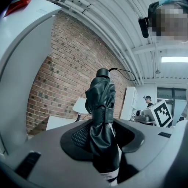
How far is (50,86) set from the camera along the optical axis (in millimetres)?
626

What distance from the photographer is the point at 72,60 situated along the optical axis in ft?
2.455

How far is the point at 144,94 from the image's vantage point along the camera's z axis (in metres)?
2.138

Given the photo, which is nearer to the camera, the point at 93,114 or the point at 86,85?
the point at 93,114

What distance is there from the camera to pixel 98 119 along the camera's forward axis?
3.81 inches

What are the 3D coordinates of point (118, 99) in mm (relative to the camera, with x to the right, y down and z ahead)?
(709, 161, 1543)

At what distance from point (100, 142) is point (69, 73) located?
857 mm

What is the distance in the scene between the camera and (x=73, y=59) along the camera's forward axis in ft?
2.484

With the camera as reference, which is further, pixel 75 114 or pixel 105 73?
pixel 75 114

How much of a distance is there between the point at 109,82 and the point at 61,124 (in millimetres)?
714

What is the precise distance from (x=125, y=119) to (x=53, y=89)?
189.7 cm

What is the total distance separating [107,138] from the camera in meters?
0.080

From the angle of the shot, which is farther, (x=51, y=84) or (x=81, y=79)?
(x=81, y=79)

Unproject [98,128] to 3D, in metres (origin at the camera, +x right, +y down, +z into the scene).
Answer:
(0.007, 0.063, 0.092)

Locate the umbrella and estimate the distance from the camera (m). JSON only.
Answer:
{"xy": [101, 121], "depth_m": 0.095}

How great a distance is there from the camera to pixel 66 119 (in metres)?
0.717

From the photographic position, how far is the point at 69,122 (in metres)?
0.694

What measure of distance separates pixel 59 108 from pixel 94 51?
117.0cm
